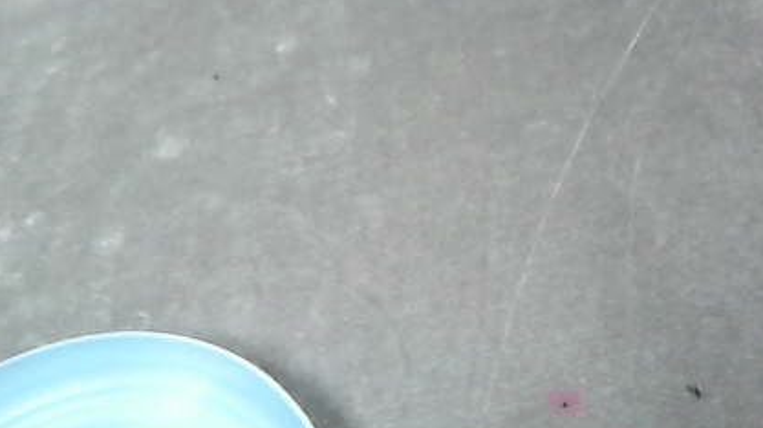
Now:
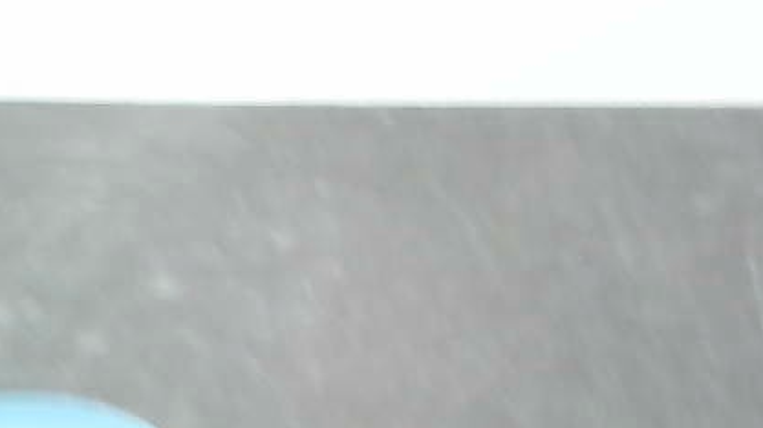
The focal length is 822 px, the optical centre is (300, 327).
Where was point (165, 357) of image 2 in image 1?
[196, 237]
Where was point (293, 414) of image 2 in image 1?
[360, 267]
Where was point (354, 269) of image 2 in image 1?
[378, 57]
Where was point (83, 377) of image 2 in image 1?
[114, 288]
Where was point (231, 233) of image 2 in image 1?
[222, 54]
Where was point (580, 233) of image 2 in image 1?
out of view
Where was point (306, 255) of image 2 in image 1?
[317, 56]
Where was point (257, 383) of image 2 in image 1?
[307, 240]
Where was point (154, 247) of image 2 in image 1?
[142, 100]
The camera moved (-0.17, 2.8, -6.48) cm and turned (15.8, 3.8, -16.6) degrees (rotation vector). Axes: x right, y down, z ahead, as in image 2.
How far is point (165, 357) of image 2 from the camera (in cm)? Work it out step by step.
Match in image 1: (196, 237)
Lens distortion: small
With the camera's turn undone = (196, 237) rotated by (-15.8, -3.8, 16.6) degrees = (138, 428)
Parallax in y = 428 - 357 = 71 px
Pixels from centre = 428 - 327 = 101 px
Depth = (focal length * move down - pixels from centre * move ahead) / parallax = (822 * 2.8 - 101 * (-6.48)) / 71 = (2301.6 - (-654.48)) / 71 = 2956.08 / 71 = 41.6 cm
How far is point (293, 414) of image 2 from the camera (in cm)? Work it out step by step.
Match in image 1: (360, 267)
Lens distortion: small
With the camera's turn undone = (360, 267) rotated by (-15.8, -3.8, 16.6) degrees = (288, 505)
Parallax in y = 505 - 414 = 91 px
Pixels from centre = 505 - 327 = 178 px
Depth = (focal length * move down - pixels from centre * move ahead) / parallax = (822 * 2.8 - 178 * (-6.48)) / 91 = (2301.6 - (-1153.44)) / 91 = 3455.04 / 91 = 38.0 cm
